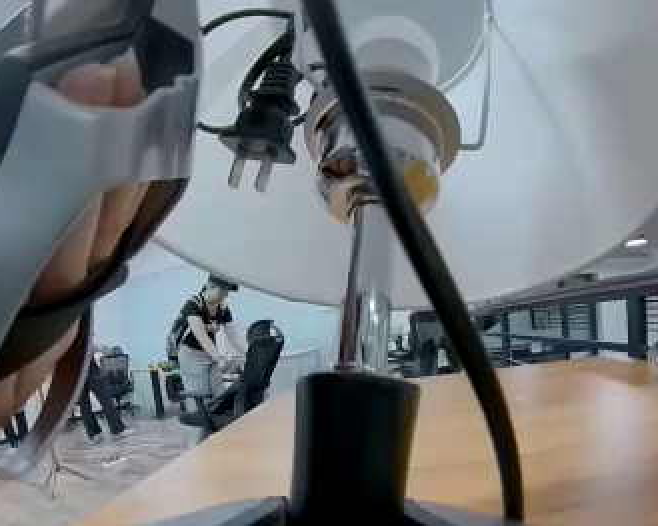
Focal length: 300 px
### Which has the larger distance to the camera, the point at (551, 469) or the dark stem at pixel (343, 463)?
The point at (551, 469)

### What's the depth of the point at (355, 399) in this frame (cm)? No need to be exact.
8 cm

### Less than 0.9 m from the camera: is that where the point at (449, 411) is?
Yes

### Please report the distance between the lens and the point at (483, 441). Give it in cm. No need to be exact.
31 cm

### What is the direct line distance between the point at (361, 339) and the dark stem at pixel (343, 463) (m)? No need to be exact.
0.04 m

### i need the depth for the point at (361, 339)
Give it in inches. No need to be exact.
4 in

